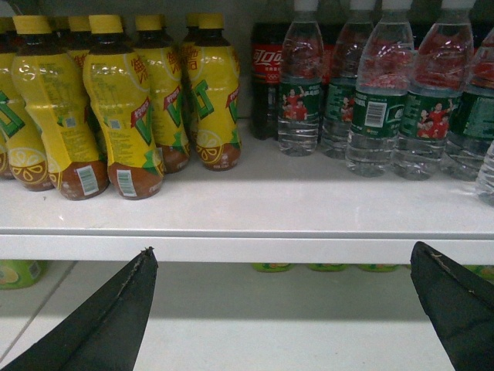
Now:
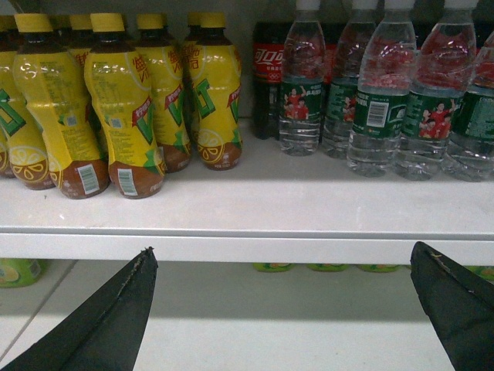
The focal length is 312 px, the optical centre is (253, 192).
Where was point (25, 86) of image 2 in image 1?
[23, 88]
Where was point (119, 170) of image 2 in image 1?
[118, 171]
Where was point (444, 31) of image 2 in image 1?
[441, 31]
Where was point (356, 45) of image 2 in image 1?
[354, 46]
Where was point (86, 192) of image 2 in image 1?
[86, 193]
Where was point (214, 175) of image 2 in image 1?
[213, 176]
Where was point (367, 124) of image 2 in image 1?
[365, 124]
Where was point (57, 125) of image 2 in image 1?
[56, 127]
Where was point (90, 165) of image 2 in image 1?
[89, 166]
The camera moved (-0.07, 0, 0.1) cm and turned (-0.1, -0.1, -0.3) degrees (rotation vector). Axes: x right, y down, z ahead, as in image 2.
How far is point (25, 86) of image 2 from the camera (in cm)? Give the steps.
Same point in image 1: (23, 88)
Lens distortion: small
With the camera's turn undone = (23, 88) rotated by (0.1, 0.1, 0.3) degrees = (24, 86)
Shift in x = 24 - 25 = -1 px, too small to triangulate
Depth ≈ 31.6 cm
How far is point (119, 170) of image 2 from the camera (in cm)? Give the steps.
Same point in image 1: (118, 171)
Lens distortion: small
With the camera's turn undone = (118, 171) rotated by (0.1, 0.1, 0.3) degrees = (119, 170)
Shift in x = 119 - 119 = 0 px, too small to triangulate
Depth ≈ 36.4 cm
